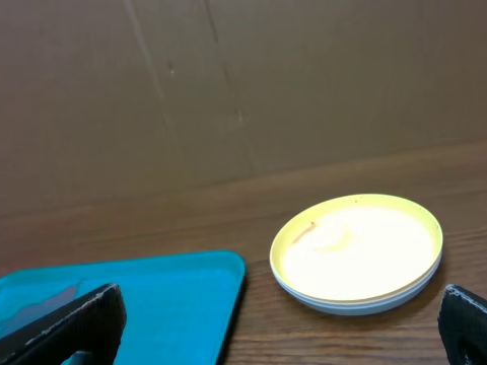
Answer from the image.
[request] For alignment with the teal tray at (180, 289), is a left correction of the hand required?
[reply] yep
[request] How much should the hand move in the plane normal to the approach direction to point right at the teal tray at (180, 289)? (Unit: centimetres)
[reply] It's 12.1 cm to the left and 20.8 cm down.
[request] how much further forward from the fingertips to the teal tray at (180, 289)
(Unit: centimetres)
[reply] 22.9 cm in the pointing direction.
